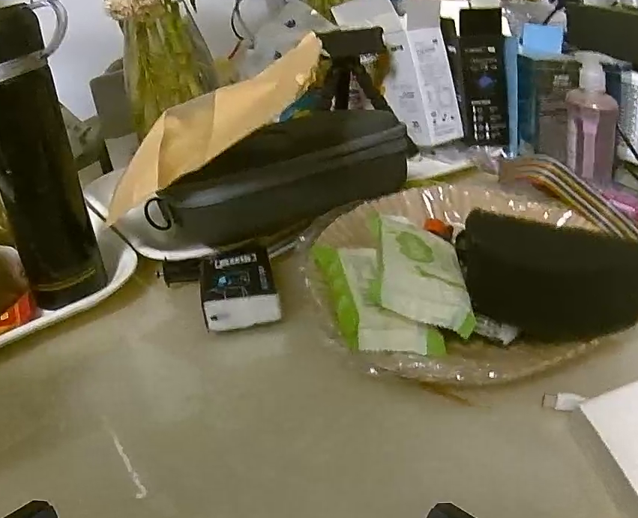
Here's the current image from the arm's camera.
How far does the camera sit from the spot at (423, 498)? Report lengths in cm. 22.7 cm
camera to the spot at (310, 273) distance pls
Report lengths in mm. 369 mm
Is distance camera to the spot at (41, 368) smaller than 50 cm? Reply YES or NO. YES
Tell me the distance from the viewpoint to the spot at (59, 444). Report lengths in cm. 27.1 cm
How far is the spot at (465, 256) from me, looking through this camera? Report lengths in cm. 32.4 cm
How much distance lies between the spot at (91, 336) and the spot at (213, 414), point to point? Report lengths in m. 0.130 m
